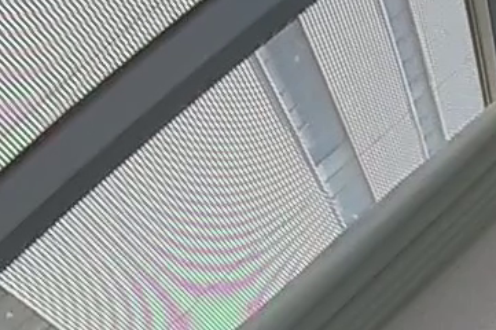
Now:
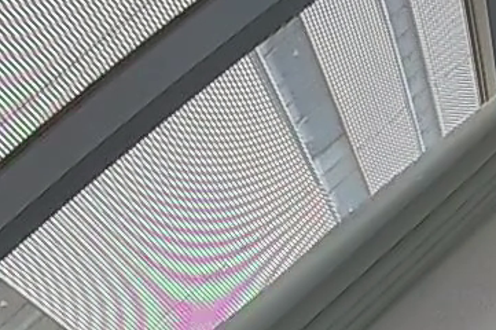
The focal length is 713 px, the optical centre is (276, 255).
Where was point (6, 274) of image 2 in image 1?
[9, 284]
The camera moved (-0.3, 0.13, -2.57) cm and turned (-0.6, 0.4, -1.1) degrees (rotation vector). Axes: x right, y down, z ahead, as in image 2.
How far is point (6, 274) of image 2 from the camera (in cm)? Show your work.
In image 1: (9, 284)
Lens distortion: too large to triangulate
Estimated depth: about 146.3 cm
